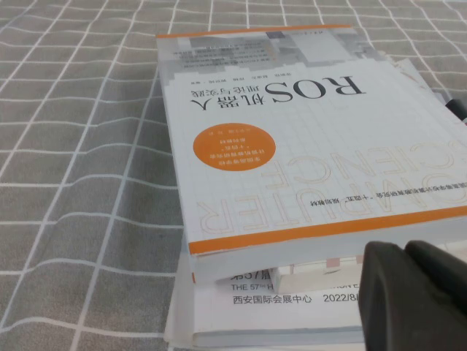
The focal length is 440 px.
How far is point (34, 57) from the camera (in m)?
0.481
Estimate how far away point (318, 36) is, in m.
0.399
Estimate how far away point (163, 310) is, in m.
0.247
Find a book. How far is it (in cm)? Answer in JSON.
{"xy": [292, 161], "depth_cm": 26.7}
